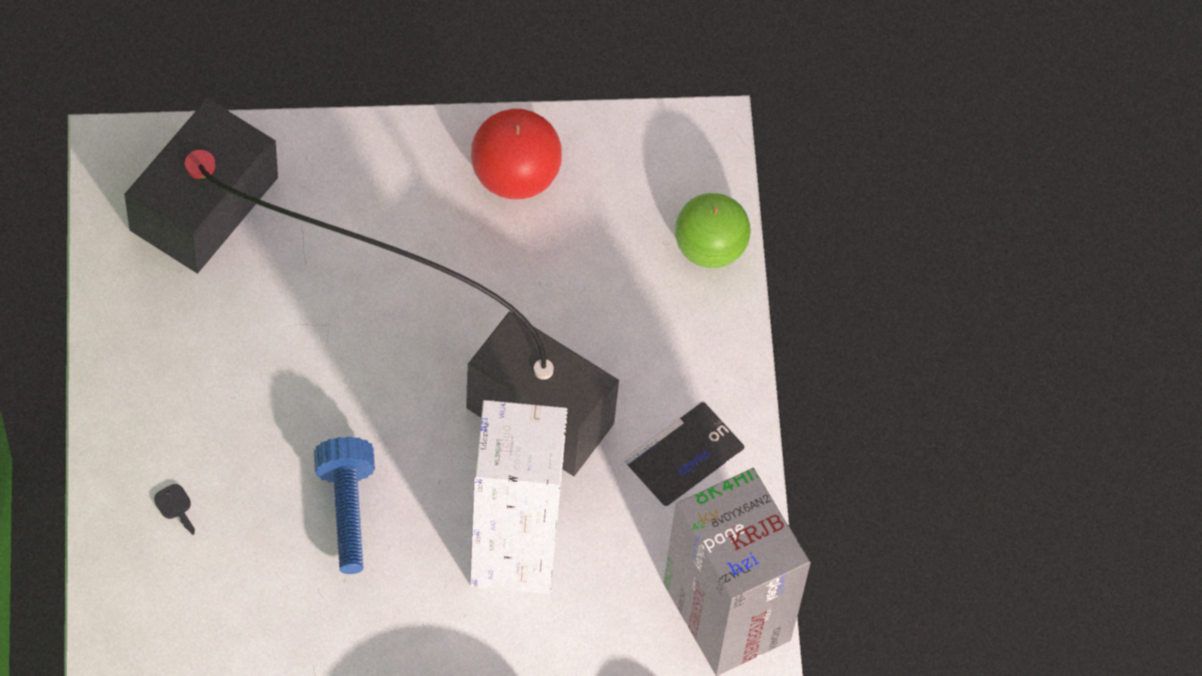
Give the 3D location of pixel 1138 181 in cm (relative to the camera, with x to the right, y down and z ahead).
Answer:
(57.7, -16.8, 390.5)

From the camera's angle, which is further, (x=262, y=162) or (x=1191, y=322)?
(x=1191, y=322)

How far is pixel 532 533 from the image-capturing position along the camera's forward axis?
2791mm

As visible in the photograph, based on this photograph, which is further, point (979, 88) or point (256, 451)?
point (979, 88)

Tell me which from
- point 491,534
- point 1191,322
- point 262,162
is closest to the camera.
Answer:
point 491,534

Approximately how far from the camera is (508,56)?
393.9 cm

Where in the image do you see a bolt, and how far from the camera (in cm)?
(345, 475), 289.7 cm

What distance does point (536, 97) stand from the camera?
391.7 centimetres

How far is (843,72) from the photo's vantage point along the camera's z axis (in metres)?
3.95

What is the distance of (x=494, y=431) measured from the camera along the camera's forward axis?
8.948 ft

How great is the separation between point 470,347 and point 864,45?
3.616 ft

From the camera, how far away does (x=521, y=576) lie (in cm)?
286.6

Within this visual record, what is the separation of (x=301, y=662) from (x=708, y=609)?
0.33 meters

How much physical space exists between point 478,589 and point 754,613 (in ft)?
0.79

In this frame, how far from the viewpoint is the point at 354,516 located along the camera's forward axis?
2884 millimetres

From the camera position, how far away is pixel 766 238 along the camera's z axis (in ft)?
12.64

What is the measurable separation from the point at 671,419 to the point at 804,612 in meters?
0.74

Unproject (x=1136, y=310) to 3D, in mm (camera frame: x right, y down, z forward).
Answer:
(563, -29, 3834)
